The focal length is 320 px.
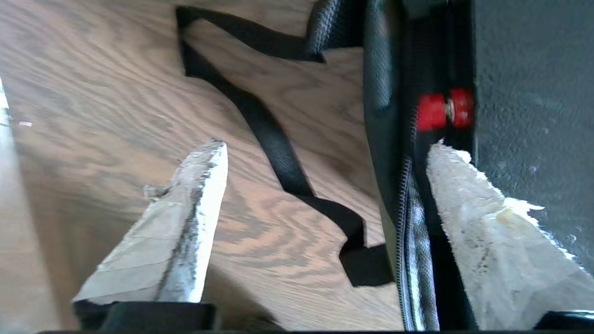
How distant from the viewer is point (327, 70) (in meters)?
0.263

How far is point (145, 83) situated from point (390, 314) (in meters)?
0.372

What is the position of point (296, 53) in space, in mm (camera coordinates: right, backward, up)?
(-1, -263, 94)

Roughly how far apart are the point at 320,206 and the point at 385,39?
22.1cm

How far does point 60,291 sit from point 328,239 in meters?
0.503

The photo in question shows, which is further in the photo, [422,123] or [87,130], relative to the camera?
[87,130]

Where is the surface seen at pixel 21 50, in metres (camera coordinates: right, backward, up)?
(-0.288, -0.331, 0.122)

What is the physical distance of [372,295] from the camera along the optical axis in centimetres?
36.3

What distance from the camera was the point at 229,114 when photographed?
304mm

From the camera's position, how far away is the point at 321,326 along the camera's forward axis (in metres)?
0.412

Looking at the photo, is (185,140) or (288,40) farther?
(185,140)

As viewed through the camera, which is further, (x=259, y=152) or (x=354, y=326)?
(x=354, y=326)

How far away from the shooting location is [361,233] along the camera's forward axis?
327 mm

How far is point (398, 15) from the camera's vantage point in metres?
0.121

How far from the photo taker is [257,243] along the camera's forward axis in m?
0.371

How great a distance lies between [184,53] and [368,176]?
20.2cm

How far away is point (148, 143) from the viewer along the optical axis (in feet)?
1.131
